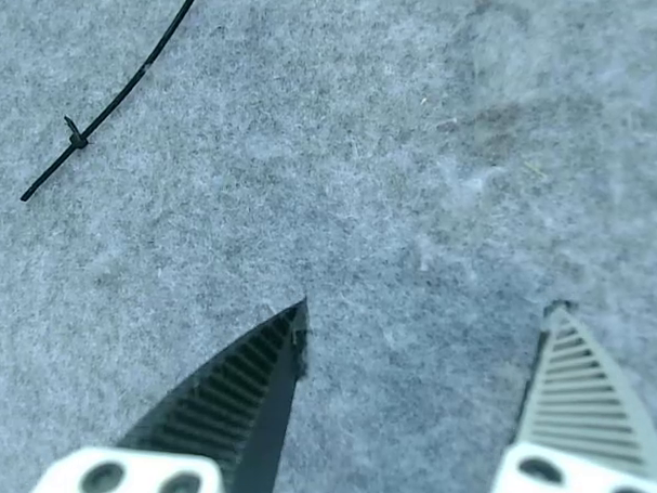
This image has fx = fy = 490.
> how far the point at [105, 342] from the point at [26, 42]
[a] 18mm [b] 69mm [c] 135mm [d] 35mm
[c]
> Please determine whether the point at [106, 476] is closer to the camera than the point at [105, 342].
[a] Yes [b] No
[a]
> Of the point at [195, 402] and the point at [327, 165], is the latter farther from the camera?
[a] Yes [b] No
[a]
